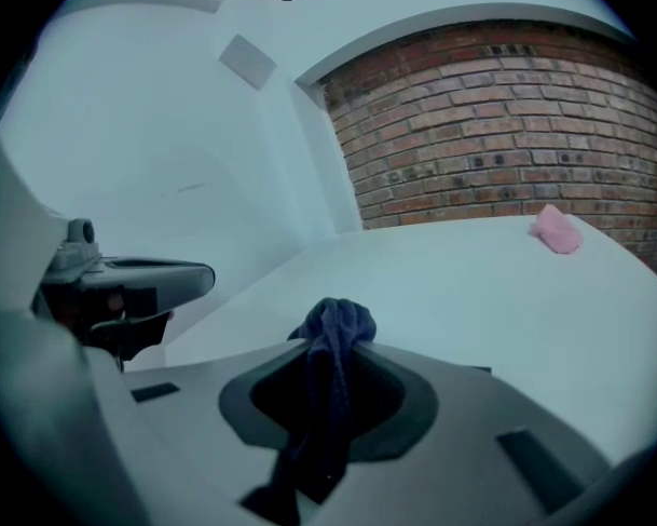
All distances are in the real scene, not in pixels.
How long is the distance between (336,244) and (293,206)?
0.922 feet

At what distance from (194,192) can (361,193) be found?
626mm

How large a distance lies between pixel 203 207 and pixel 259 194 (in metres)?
0.20

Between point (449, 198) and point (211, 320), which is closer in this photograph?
point (211, 320)

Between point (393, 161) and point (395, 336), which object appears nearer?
point (395, 336)

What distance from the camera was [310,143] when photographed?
0.51 metres

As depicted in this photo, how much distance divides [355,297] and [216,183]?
0.51m

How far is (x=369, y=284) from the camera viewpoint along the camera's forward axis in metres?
0.24

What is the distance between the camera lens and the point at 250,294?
35.1 centimetres

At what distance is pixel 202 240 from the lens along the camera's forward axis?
383 millimetres

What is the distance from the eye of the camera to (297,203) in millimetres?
636

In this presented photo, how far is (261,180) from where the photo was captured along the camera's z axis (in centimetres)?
52.4

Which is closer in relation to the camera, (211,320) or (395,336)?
(395,336)

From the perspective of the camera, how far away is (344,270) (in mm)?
314

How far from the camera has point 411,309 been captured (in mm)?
170

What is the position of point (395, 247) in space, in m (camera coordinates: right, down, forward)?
(0.145, -0.032, 0.336)

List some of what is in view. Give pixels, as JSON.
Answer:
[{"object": "dark blue cloth", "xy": [333, 326]}]

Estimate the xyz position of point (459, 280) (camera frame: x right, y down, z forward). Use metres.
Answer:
(0.170, 0.023, 0.179)
